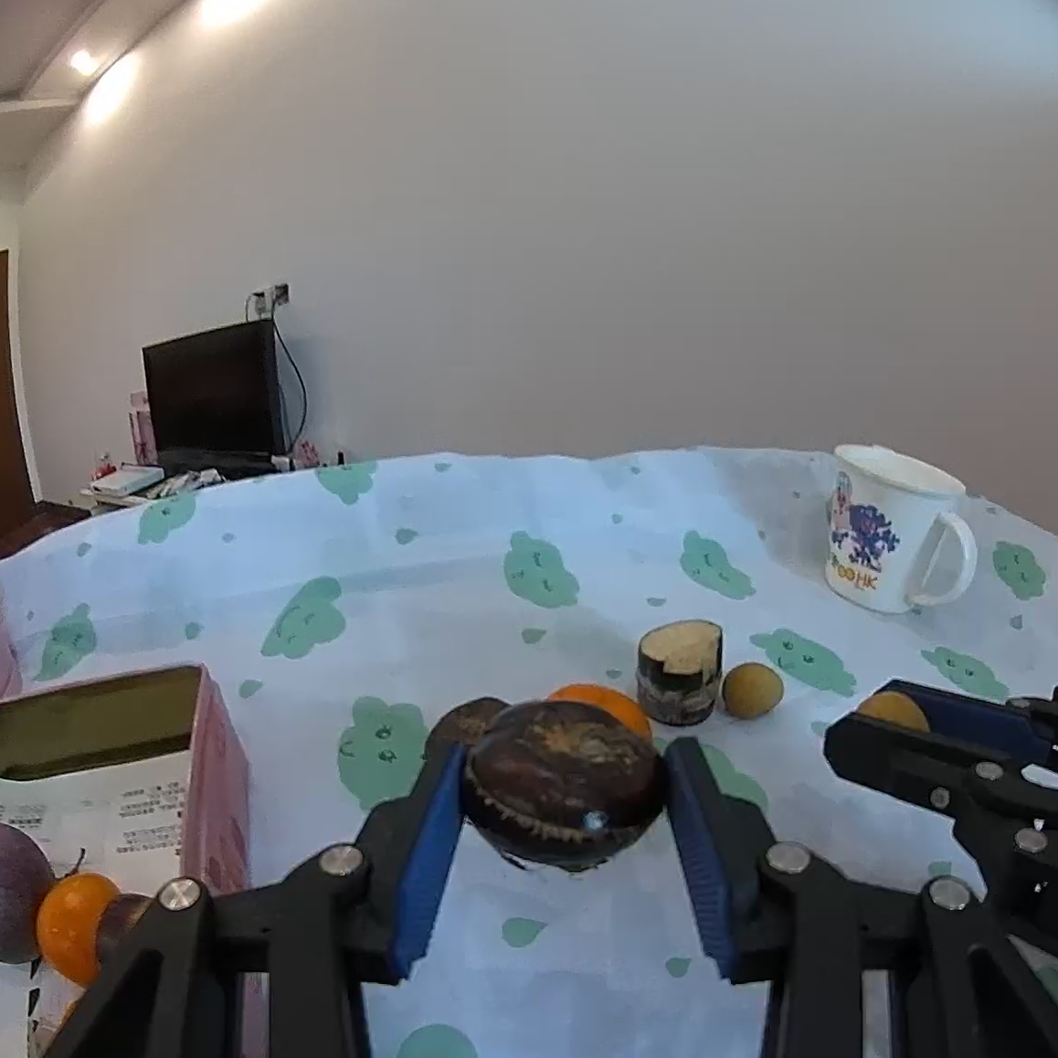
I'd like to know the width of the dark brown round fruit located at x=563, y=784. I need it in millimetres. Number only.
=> 40
